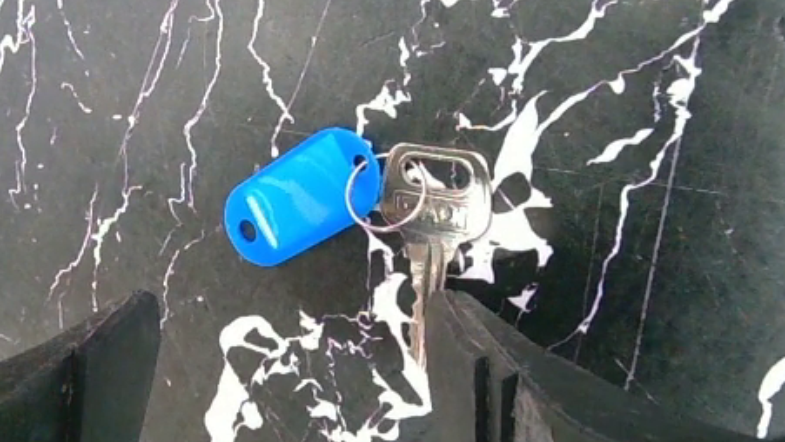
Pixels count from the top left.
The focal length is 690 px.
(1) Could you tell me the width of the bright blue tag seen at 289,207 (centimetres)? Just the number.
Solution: 2.1
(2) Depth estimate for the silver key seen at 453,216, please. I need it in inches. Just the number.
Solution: 5.8
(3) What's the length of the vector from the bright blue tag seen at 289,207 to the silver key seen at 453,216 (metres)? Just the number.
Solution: 0.038
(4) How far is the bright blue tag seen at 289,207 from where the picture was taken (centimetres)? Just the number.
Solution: 16.1
